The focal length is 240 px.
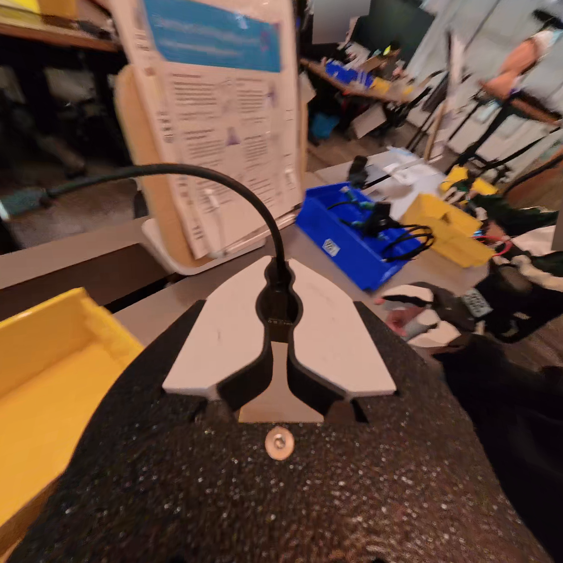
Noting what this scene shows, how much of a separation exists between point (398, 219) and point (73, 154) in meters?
1.915

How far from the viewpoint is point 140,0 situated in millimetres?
217

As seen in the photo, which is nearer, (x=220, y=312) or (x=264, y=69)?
(x=220, y=312)

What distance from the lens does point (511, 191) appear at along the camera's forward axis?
108.06 inches

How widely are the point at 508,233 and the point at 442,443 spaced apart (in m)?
1.730

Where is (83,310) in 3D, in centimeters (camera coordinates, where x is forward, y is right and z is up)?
(28.1, -23.6, -3.5)

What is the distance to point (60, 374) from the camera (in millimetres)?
294

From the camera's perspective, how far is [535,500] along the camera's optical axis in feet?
0.991

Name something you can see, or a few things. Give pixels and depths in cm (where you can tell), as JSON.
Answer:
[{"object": "blue bin", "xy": [350, 243], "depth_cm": 55.2}, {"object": "yellow bin", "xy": [45, 350], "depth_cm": 27.5}, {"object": "black switch", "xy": [279, 307]}]

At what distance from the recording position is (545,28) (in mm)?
3329

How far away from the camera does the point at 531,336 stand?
2174 mm

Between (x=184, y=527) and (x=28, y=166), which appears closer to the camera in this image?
(x=184, y=527)

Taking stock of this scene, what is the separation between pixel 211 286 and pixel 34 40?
1366 millimetres

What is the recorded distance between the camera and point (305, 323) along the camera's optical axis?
8.4 centimetres

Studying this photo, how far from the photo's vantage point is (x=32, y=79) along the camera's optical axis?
1.215m

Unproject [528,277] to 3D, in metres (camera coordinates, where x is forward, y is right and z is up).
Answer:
(0.952, 0.997, 0.017)

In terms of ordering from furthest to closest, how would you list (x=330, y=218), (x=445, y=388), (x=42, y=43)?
(x=42, y=43), (x=330, y=218), (x=445, y=388)

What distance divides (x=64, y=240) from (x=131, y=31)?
13.44 inches
